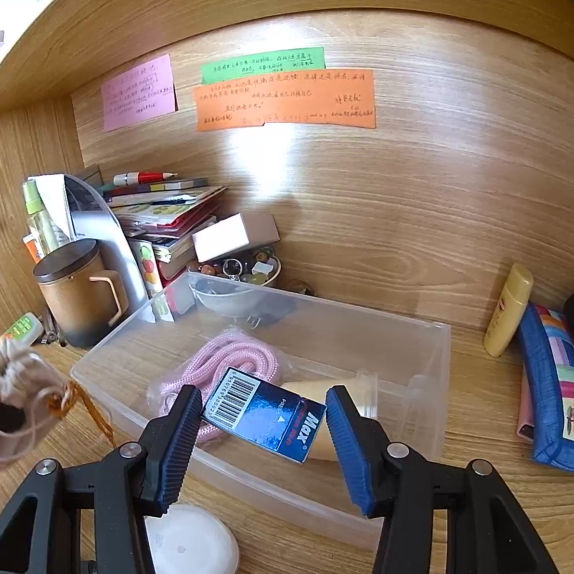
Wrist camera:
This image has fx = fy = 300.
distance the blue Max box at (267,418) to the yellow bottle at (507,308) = 276 millimetres
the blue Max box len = 47 millimetres
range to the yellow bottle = 227 millimetres
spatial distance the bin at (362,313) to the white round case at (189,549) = 210 millimetres
